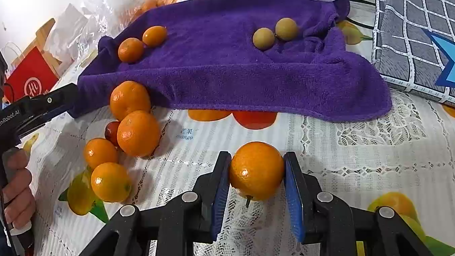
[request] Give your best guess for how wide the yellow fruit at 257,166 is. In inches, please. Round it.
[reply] 1 inch or so.
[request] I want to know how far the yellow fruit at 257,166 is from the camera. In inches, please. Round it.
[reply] 4 inches or so.
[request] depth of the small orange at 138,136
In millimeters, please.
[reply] Depth: 143 millimeters.
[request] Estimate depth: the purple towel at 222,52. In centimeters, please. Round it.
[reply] It's roughly 24 centimeters from the lens.
